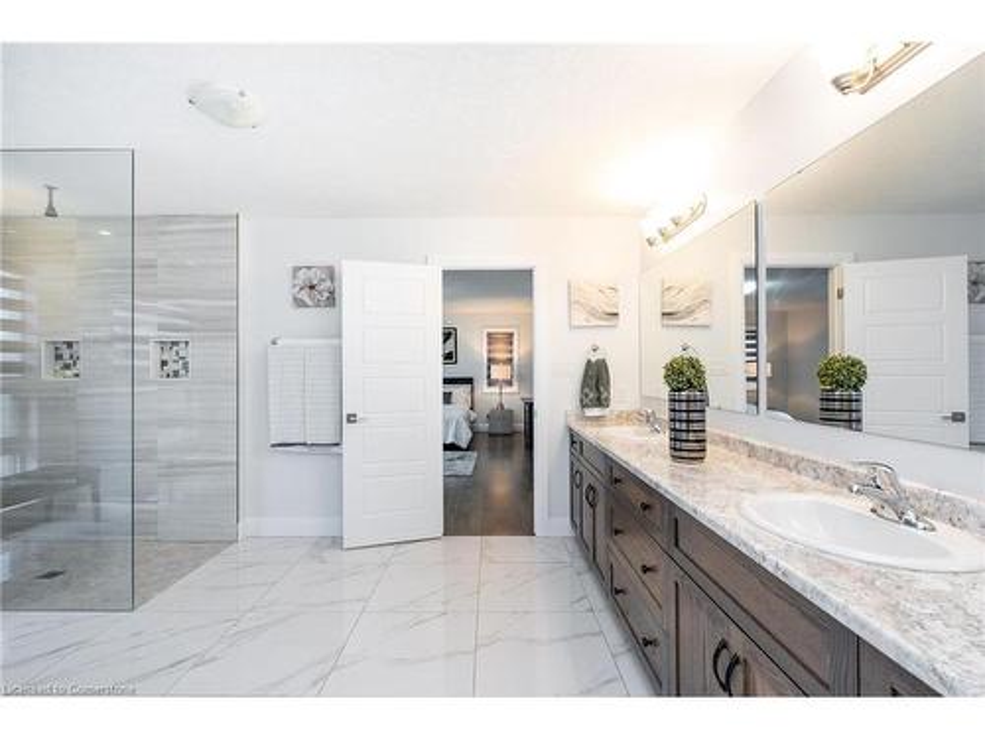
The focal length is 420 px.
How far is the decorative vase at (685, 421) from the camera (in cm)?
169.3
